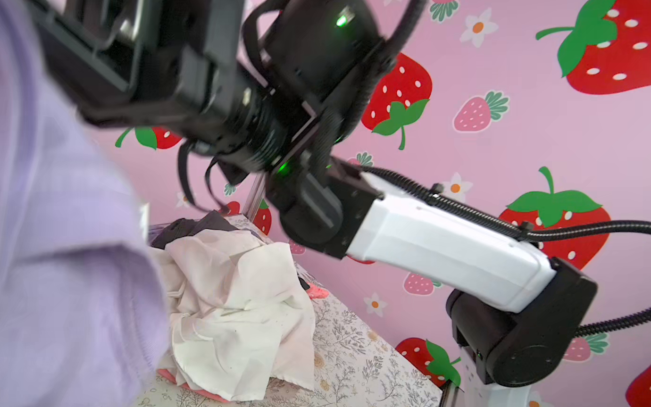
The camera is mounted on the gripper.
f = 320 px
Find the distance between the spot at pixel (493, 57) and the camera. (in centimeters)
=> 72.9cm.
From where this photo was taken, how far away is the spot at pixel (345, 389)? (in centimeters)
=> 58.8cm.
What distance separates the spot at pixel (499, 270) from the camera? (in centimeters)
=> 27.2cm.
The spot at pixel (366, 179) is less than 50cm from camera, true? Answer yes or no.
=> Yes.
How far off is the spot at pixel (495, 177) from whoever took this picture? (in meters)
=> 0.736m.
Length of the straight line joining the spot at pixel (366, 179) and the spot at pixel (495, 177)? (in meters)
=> 0.567m.
